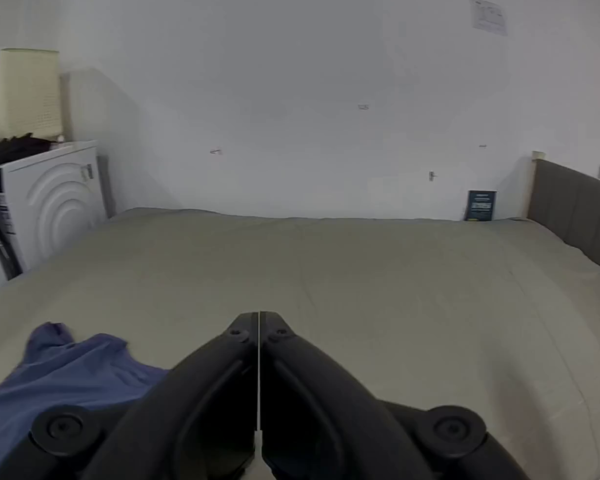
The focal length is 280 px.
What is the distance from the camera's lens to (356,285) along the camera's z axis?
0.72m

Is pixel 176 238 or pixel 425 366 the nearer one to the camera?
pixel 425 366

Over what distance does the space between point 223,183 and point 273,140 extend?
0.30 meters

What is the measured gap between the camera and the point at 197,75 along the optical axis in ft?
3.23

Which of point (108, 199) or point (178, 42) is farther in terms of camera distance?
point (108, 199)

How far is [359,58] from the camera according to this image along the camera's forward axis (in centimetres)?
95.6

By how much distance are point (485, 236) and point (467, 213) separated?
27.8 cm

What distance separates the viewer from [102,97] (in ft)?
3.31

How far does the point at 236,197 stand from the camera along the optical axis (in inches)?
47.93

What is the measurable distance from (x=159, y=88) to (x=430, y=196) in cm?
135.0

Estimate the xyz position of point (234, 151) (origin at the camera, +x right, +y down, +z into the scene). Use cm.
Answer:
(-28.1, -38.0, 113.1)

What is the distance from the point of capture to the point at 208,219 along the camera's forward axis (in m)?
1.08

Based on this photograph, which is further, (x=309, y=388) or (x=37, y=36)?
(x=37, y=36)

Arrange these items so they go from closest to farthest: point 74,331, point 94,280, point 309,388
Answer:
point 309,388
point 74,331
point 94,280

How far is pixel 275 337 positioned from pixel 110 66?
1.51 metres

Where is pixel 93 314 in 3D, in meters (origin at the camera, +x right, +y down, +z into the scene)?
(-0.465, 0.195, 0.514)

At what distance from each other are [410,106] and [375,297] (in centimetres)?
83.5

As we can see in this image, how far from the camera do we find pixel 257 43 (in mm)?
926

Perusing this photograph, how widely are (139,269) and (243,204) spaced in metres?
0.61

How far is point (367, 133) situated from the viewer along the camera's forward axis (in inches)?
42.98

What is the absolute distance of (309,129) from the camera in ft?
3.56

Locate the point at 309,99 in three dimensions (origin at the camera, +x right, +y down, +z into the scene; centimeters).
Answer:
(5.2, -56.9, 103.3)

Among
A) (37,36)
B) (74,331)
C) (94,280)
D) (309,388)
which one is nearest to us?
(309,388)
